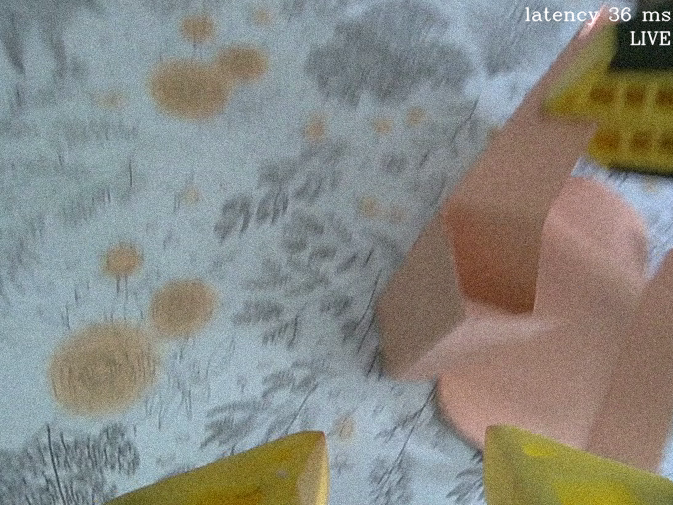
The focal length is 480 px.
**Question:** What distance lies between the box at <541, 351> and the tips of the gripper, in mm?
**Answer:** 210 millimeters

